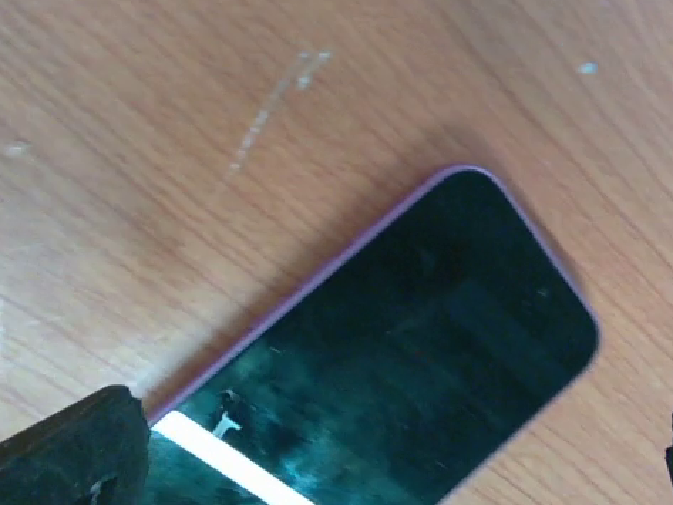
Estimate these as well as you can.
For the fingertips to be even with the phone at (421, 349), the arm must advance 4.3 cm.
